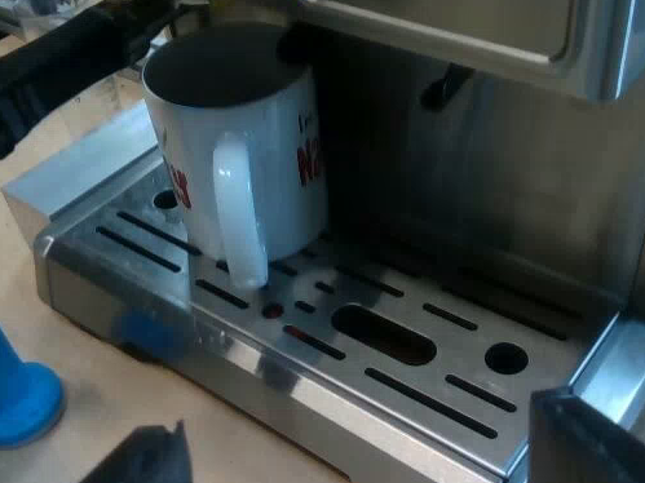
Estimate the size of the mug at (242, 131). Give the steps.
Real span ≈ 11.9 cm
Edge pixels: (210, 29), (282, 256)
Span in pixels = sqrt((282 - 210)^2 + (256 - 29)^2) = 238 px
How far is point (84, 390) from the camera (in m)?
0.44
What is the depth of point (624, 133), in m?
0.32
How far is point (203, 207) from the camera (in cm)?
38.9
